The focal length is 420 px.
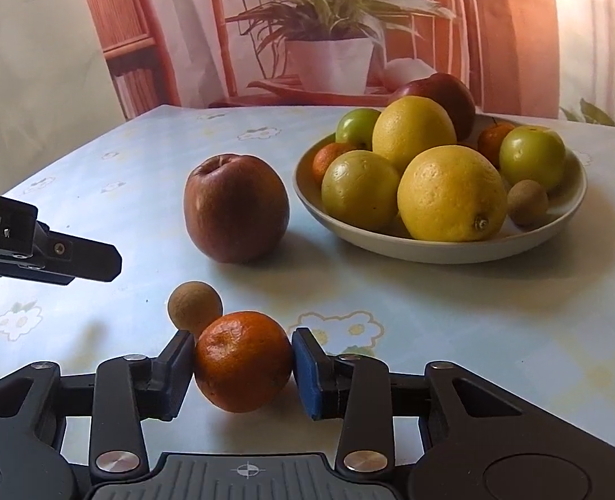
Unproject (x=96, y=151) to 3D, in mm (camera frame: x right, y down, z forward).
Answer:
(-280, -133, 503)

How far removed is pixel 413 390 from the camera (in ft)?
0.29

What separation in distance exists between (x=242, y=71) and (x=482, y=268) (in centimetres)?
57.7

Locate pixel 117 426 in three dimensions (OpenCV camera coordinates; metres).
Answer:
(-0.032, 0.031, 0.064)

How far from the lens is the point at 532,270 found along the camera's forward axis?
20.0 centimetres

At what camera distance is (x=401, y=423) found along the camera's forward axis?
13.1 centimetres

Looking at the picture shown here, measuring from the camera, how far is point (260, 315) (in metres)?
0.13

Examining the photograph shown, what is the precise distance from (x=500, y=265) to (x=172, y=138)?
15.78 inches

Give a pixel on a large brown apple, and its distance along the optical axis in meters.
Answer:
[237,215], 0.218 meters

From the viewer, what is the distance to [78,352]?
198 mm

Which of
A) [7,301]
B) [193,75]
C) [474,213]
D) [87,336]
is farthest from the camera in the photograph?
[193,75]

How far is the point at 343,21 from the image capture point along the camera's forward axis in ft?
1.71

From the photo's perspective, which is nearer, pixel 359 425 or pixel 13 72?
pixel 359 425

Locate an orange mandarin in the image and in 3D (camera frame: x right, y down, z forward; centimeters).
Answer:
(244, 378), at (-1.8, 3.8, 11.9)

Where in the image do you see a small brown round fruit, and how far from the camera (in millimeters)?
(194,304), 184 millimeters

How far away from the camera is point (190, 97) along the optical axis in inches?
28.49

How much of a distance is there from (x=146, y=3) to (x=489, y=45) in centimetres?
57.8

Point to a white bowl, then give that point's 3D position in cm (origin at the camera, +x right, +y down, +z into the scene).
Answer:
(431, 250), at (5.9, 0.0, 19.4)

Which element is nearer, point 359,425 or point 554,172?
point 359,425

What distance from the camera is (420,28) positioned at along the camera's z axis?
1.577ft

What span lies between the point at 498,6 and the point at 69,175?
0.57 meters
